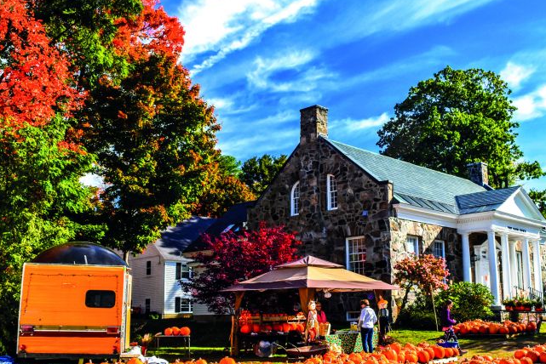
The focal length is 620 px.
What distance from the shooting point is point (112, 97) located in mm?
22513

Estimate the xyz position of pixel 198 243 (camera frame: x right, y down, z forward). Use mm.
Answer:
(-4148, 3443, 34476)

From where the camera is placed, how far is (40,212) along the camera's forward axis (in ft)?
53.1

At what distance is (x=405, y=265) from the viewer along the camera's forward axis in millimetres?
21318

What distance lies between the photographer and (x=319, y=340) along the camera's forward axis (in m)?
14.6

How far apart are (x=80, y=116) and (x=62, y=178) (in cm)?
596

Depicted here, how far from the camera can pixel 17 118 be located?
15316mm

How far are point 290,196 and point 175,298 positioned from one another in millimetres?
12759

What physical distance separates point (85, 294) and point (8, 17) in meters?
8.92

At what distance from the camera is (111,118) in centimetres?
2266

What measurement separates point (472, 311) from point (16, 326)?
14.7 m

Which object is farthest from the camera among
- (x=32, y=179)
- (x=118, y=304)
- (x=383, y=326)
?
(x=383, y=326)

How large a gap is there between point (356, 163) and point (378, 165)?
2493mm

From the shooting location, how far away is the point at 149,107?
73.2ft

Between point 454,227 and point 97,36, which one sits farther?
point 454,227

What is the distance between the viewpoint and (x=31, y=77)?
53.2 ft

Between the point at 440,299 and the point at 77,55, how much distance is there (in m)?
15.1

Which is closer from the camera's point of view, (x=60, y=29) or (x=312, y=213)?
(x=60, y=29)

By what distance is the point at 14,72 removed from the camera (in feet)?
51.1

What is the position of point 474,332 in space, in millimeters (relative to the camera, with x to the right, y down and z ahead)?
(5933, 4445, 17737)

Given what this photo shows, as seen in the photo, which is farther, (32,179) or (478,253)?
(478,253)

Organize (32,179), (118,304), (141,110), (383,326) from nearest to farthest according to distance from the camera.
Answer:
(118,304) < (32,179) < (383,326) < (141,110)

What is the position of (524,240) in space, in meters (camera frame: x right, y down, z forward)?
(11.14, 2.59, 26.70)
